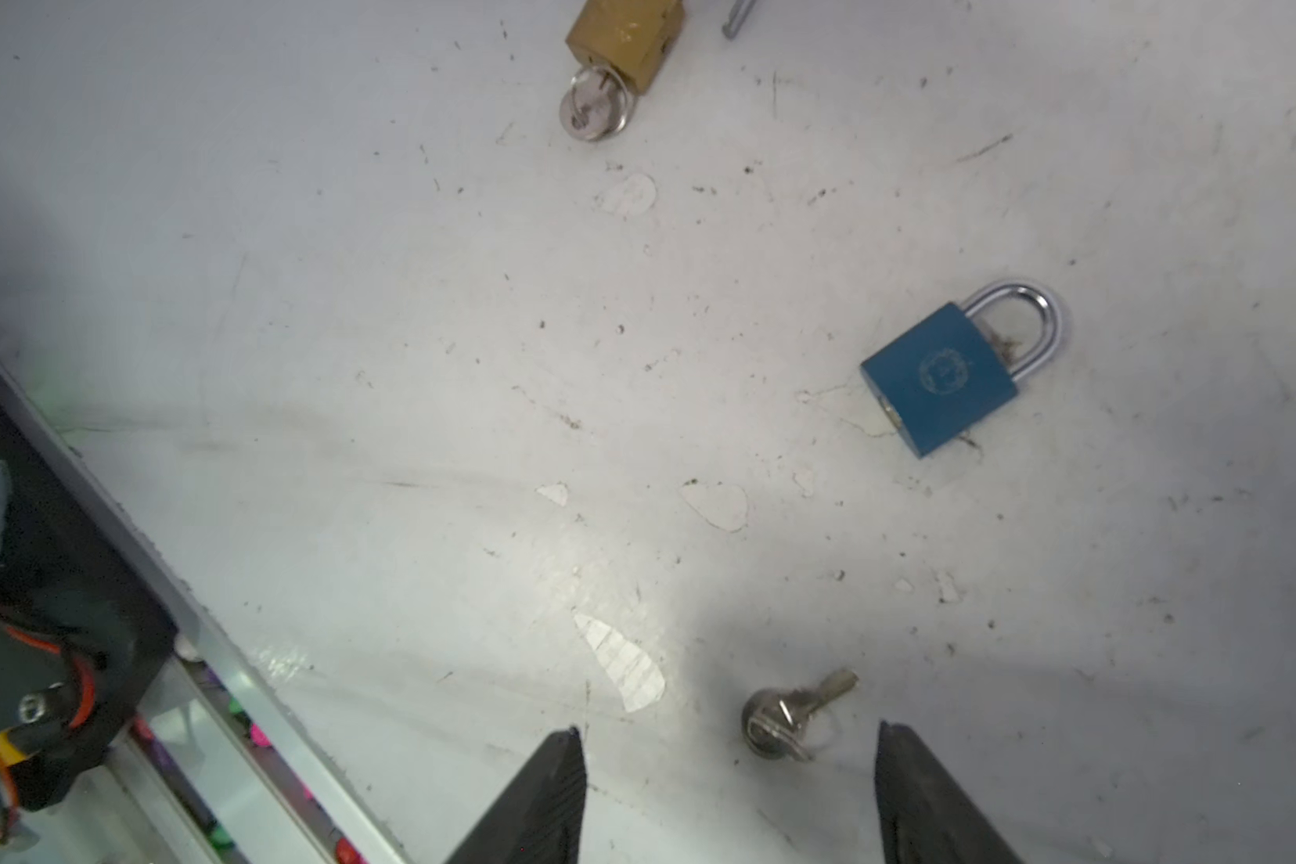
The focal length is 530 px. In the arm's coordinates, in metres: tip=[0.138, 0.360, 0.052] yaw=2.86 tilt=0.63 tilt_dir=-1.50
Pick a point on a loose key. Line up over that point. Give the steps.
Loose key: pixel (783, 721)
Where the gripper would land: (754, 693)
Error right in the image: about 0.007 m
Error up in the image: about -0.006 m
Image right, in the arm's axes = (cos(yaw), sin(yaw)) = (cos(2.86), sin(2.86)) = (-0.961, 0.278)
Image up, in the arm's axes = (-sin(yaw), cos(yaw)) = (-0.278, -0.961)
Move = error right * image right + error up * image up = 0.007 * (-0.961, 0.278) + (-0.006) * (-0.278, -0.961) = (-0.005, 0.008) m
Goal = tip + move = (0.138, 0.360) + (-0.005, 0.008) = (0.133, 0.368) m
Length of the move = sqrt((-0.005)^2 + 0.008^2) = 0.009 m
Lined up to begin with (within 0.02 m)? 0.009 < 0.02, so yes
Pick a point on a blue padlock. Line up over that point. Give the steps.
Blue padlock: pixel (941, 378)
Where the gripper would land: (754, 693)
Error right in the image: about 0.044 m
Error up in the image: about 0.067 m
Image right, in the arm's axes = (cos(yaw), sin(yaw)) = (cos(2.86), sin(2.86)) = (-0.961, 0.278)
Image up, in the arm's axes = (-sin(yaw), cos(yaw)) = (-0.278, -0.961)
Move = error right * image right + error up * image up = 0.044 * (-0.961, 0.278) + 0.067 * (-0.278, -0.961) = (-0.061, -0.052) m
Goal = tip + move = (0.138, 0.360) + (-0.061, -0.052) = (0.077, 0.308) m
Length of the move = sqrt((-0.061)^2 + (-0.052)^2) = 0.080 m
Lined up to begin with (within 0.02 m)? 0.080 >= 0.02, so no
